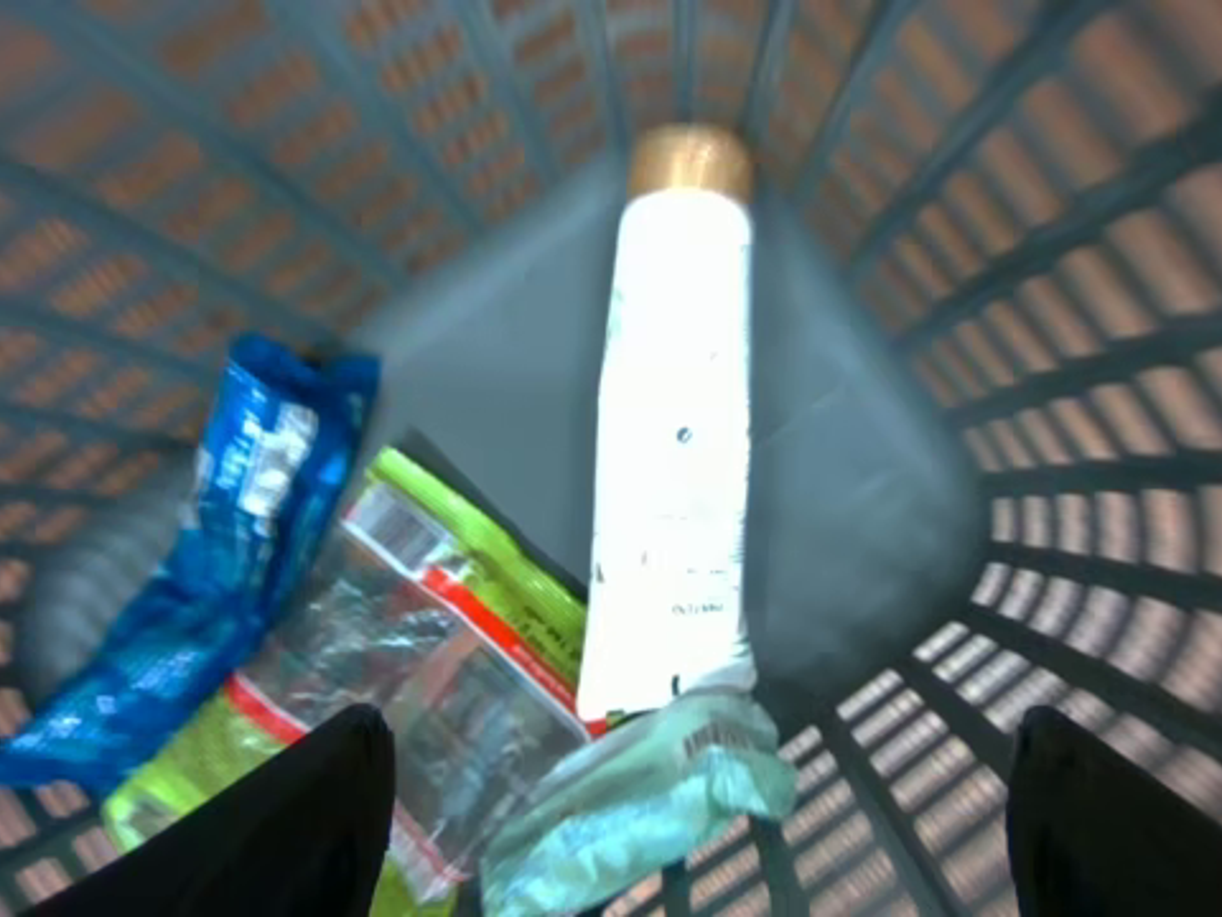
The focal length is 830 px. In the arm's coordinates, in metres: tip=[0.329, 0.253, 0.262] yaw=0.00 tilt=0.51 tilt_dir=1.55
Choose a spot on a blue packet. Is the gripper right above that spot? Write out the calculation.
Blue packet: at (288, 419)
Spot straight below the gripper: (680, 587)
Error right in the picture ~ -0.144 m
Error up in the picture ~ 0.058 m
Picture right, in the arm's axes = (cos(yaw), sin(yaw)) = (cos(0.00), sin(0.00)) = (1.000, 0.000)
Picture up, in the arm's axes = (-sin(yaw), cos(yaw)) = (0.000, 1.000)
Move = error right * picture right + error up * picture up = -0.144 * (1.000, 0.000) + 0.058 * (0.000, 1.000) = (-0.144, 0.058) m
Goal = tip + move = (0.329, 0.253) + (-0.144, 0.058) = (0.185, 0.311) m
Distance to move = sqrt((-0.144)**2 + 0.058**2) = 0.155 m
Lined up (within 0.02 m)? 0.155 >= 0.02, so no
